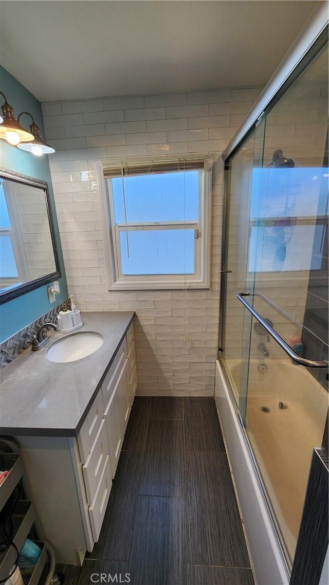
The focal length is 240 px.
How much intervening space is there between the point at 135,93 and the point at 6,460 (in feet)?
7.40

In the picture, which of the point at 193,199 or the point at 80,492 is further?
the point at 193,199

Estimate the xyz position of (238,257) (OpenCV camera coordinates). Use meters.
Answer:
(0.57, -0.27, 1.83)

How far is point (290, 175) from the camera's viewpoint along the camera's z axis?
4.82ft

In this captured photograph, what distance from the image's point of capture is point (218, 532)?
4.18ft

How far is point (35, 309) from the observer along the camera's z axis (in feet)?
5.35

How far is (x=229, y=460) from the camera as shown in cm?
164

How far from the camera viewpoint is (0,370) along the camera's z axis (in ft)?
4.26

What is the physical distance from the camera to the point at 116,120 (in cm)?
174

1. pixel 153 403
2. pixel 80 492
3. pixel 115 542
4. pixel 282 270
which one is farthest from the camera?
pixel 153 403

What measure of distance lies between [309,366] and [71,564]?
1486 mm

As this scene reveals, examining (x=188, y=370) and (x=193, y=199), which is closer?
(x=193, y=199)

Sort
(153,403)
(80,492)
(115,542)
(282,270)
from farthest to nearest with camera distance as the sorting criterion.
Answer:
(153,403) → (282,270) → (115,542) → (80,492)

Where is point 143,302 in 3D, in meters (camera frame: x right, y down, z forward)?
(-0.18, 0.09, 2.07)

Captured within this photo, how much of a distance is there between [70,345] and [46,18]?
1.75 metres

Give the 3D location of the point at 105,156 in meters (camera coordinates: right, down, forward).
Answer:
(-0.45, -1.04, 1.81)

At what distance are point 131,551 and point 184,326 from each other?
1403mm

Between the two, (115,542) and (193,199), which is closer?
(115,542)

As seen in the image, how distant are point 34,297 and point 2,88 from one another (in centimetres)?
124

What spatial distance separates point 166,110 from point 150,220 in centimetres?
77

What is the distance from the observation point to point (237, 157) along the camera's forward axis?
165cm

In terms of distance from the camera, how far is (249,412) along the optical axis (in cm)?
156

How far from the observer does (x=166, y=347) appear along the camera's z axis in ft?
7.09
